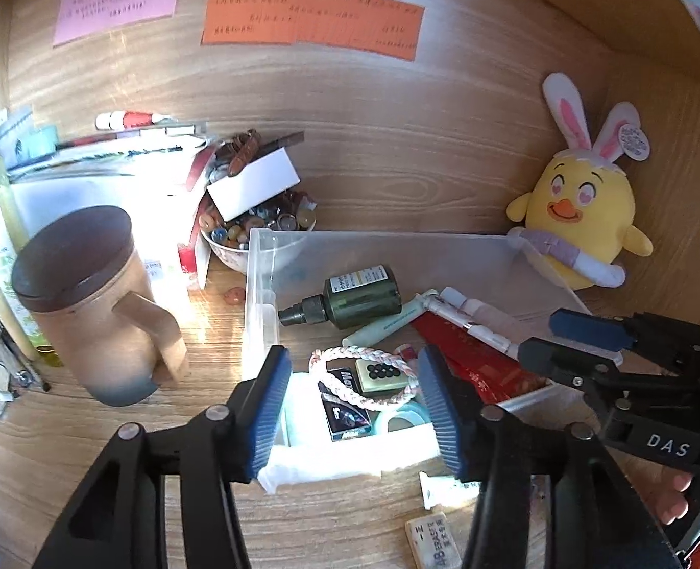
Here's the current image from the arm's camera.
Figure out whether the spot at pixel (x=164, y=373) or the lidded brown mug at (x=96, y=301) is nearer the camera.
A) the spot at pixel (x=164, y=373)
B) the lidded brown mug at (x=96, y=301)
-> B
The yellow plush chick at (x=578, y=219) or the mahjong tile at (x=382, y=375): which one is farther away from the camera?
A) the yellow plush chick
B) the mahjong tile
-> A
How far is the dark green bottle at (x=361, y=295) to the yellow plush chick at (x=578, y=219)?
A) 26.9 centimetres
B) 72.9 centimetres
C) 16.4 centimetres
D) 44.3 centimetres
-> A
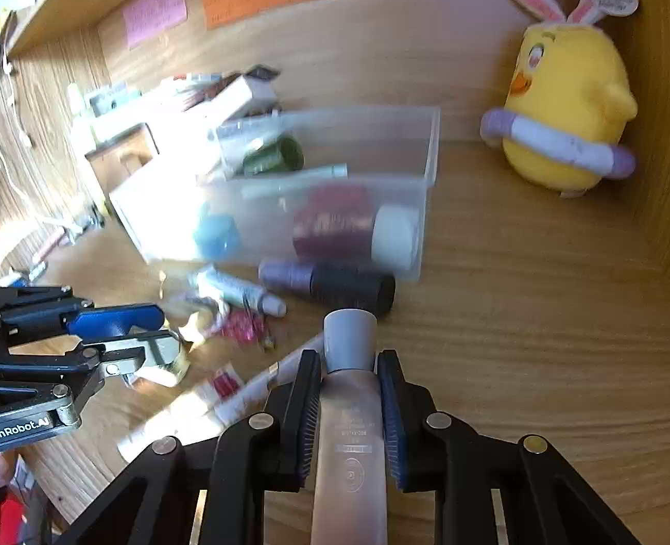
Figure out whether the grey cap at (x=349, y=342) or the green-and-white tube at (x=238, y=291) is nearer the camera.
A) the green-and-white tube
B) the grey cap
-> B
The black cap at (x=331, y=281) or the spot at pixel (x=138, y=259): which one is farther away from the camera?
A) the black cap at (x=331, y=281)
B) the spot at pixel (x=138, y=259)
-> B
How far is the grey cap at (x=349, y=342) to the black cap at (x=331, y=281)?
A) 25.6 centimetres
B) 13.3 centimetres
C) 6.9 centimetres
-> C
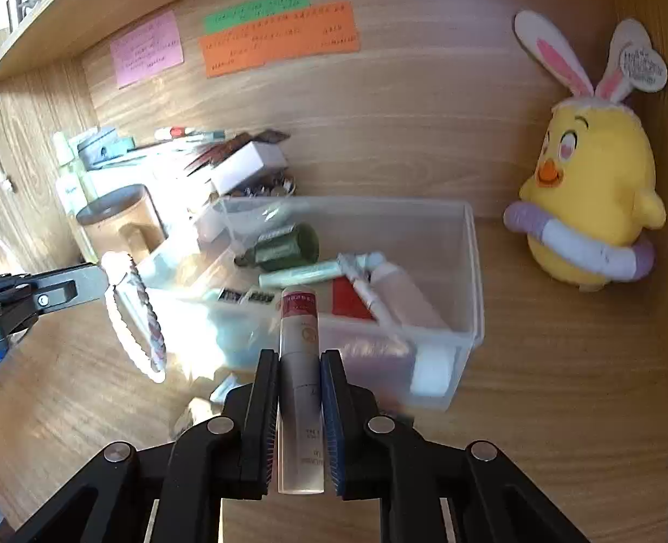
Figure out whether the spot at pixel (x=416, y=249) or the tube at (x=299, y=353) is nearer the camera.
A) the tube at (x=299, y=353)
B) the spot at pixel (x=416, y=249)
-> A
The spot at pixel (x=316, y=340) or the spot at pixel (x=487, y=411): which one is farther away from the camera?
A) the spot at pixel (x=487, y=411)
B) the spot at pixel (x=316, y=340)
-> A
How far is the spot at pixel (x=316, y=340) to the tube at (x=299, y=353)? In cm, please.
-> 1.1 centimetres
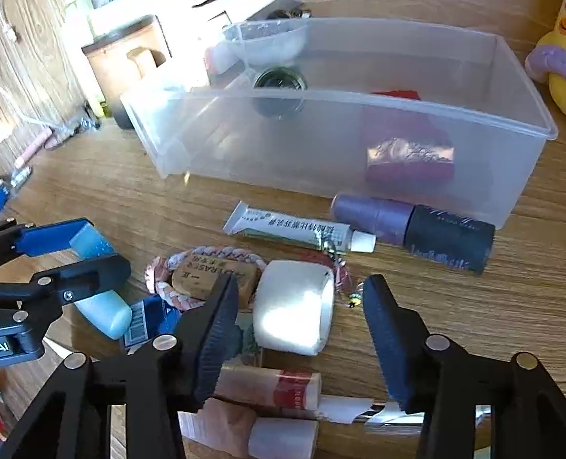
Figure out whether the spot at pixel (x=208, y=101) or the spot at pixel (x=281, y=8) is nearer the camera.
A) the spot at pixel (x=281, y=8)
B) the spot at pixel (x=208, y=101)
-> B
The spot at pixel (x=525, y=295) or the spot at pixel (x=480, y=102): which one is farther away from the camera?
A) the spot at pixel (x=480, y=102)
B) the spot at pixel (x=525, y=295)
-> A
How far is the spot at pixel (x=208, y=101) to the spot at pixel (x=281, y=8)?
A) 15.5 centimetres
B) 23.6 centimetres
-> B
